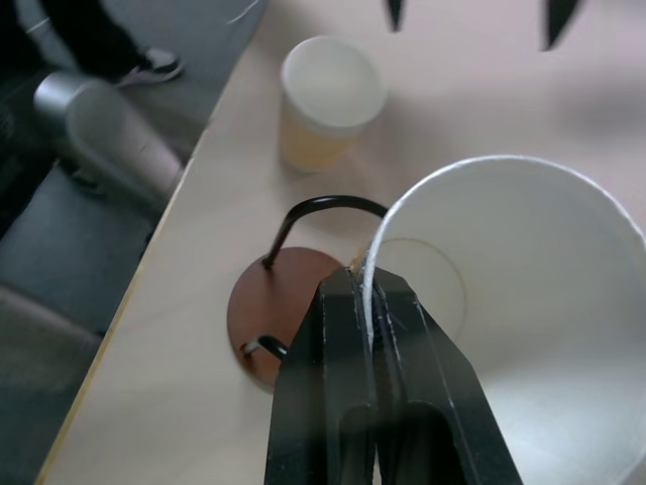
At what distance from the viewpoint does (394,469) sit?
0.210 feet

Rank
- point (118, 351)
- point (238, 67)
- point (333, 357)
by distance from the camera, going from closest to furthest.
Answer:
point (333, 357) < point (118, 351) < point (238, 67)

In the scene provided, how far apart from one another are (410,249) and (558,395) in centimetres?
5.9

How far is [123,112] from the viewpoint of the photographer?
0.42 m

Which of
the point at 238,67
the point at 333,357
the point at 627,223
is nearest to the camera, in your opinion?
the point at 333,357

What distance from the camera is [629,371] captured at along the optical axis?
95mm

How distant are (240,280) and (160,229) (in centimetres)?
6.9

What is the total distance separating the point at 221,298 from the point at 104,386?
0.09m

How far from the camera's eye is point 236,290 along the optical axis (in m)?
0.29

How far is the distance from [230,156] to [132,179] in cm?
19.5

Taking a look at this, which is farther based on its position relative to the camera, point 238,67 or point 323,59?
point 238,67

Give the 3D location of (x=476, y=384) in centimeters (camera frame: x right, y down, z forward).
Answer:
(2.5, 2.2, 6.2)

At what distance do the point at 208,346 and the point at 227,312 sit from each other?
0.03 metres

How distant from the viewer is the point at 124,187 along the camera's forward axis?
0.46 meters

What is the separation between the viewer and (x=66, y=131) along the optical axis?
0.38m

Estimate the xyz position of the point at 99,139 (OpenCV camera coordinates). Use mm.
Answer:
(-222, -105, 402)

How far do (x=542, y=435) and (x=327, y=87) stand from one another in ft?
0.78

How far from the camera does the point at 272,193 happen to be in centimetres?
31.9

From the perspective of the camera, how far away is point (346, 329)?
0.07 m

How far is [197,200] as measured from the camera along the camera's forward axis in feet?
1.00

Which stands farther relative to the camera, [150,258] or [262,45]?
[262,45]

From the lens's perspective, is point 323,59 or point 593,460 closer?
point 593,460

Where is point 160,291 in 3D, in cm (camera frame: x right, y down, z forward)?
(-10.9, 3.4, 27.7)
